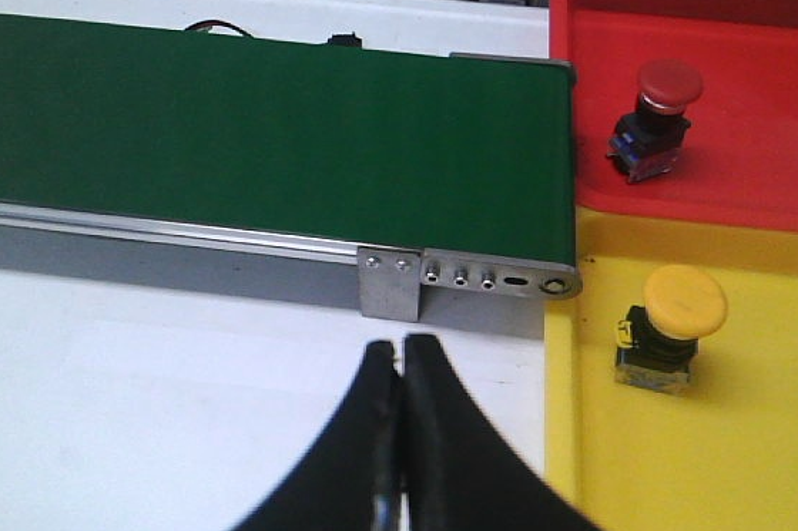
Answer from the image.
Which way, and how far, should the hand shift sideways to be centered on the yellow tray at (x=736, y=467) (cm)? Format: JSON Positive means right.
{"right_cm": 16.3}

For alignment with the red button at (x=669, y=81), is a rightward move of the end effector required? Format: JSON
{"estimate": true}

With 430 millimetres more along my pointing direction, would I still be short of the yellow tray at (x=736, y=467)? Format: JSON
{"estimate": false}

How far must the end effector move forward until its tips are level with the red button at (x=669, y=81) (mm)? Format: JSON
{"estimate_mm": 316}

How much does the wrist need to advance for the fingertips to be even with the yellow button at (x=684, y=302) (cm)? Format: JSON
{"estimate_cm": 19.2}

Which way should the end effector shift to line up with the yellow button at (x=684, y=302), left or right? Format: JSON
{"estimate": "right"}

